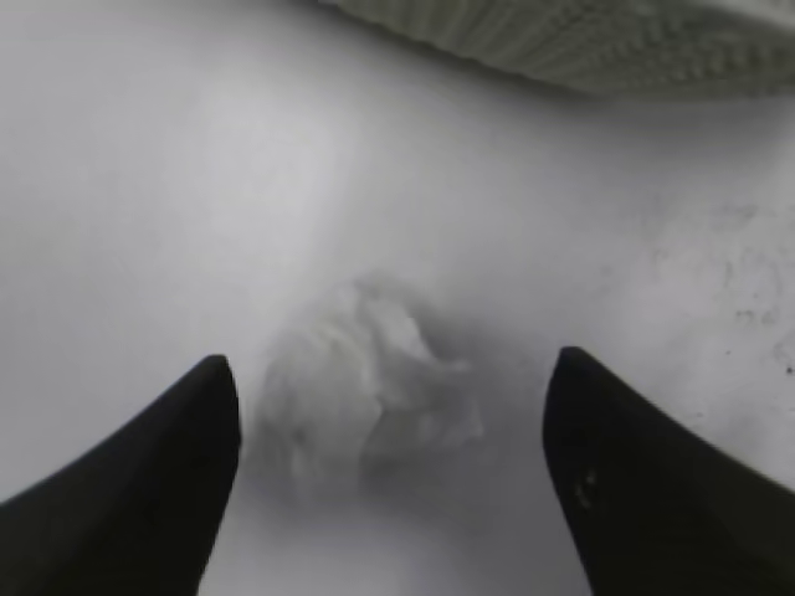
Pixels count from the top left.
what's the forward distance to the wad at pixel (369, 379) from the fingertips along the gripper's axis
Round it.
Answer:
0.04 meters
